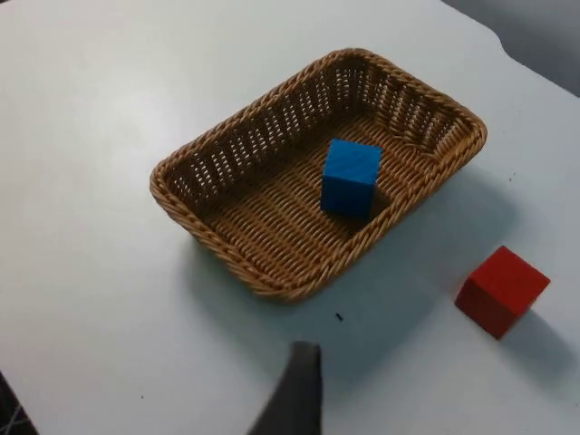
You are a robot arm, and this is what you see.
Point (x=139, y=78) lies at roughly 68.4 cm from the camera.
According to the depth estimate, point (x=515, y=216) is 56.7 cm from the camera.
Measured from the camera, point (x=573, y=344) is 48.4 cm away.
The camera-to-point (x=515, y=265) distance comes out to 47.1 cm.
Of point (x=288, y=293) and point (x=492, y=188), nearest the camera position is point (x=288, y=293).
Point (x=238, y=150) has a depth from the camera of 56.3 cm.
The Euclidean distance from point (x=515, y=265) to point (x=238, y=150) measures 28.2 cm.
